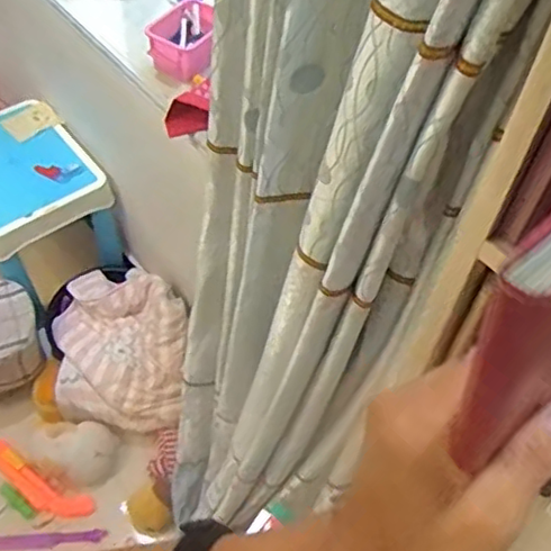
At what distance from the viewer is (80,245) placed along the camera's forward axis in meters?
2.185

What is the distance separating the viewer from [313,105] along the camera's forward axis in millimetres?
715

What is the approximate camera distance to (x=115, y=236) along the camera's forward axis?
2.231 meters

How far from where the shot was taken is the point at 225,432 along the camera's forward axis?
1.312 meters

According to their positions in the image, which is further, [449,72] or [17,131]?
[17,131]

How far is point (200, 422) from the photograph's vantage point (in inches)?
55.29

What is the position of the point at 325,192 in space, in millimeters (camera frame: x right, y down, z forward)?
(49, -82, 679)

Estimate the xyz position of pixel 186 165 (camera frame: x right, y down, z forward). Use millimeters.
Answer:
(-280, -343, 2145)

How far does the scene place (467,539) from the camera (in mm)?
292

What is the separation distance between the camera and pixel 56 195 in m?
2.130

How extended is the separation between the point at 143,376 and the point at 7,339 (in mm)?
385

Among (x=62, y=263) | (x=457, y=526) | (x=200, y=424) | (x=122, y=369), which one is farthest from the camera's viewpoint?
(x=62, y=263)

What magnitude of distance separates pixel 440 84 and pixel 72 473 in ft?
5.793

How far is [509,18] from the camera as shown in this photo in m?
0.449

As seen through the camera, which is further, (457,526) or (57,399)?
(57,399)

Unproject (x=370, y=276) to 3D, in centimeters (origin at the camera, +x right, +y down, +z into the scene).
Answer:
(9.4, 0.0, 68.9)

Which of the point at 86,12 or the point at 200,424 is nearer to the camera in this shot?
the point at 200,424

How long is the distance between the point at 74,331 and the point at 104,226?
1.113 feet

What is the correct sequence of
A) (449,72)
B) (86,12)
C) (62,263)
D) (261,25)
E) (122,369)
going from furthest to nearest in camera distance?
(62,263)
(122,369)
(86,12)
(261,25)
(449,72)

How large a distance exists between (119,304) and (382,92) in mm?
1663

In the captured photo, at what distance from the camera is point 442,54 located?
475 millimetres

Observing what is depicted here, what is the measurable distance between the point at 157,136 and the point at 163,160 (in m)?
0.077

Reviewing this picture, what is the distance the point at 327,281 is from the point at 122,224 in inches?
63.73
